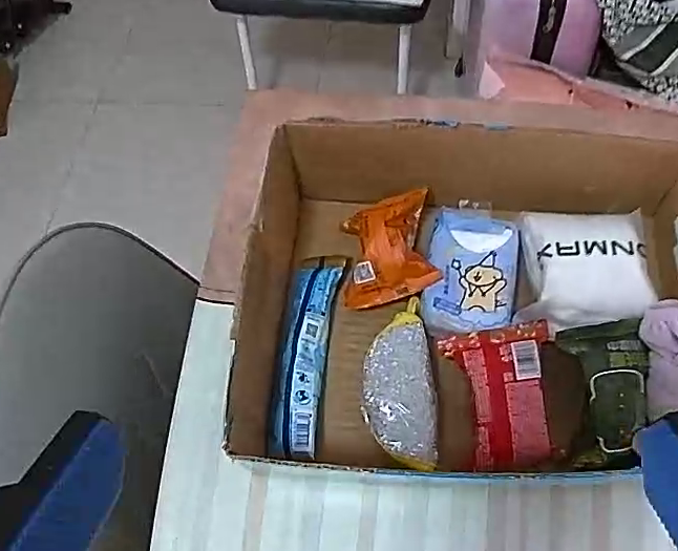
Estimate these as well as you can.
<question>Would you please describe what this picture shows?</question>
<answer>An open cardboard box holding several colourful packets and a white bag sits on a table with a striped cover, with a tiled floor and part of a chair visible behind it.</answer>
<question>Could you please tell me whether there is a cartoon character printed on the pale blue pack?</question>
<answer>Yes, there is.</answer>
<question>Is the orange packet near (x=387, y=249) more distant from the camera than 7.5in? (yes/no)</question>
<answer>yes</answer>
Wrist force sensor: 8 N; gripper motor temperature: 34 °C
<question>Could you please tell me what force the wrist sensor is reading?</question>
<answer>The wrist force sensor is reading 8 N.</answer>
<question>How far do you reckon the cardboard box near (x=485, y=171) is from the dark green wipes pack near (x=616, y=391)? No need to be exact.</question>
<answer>It comes to 8in.</answer>
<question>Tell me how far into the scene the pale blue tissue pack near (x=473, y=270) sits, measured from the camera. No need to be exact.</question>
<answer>Maybe 19in.</answer>
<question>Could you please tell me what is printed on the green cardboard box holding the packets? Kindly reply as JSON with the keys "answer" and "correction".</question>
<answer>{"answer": null, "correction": "The cardboard box holding the packets is brown, not green."}</answer>
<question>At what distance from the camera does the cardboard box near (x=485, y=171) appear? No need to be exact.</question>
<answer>Maybe 20in.</answer>
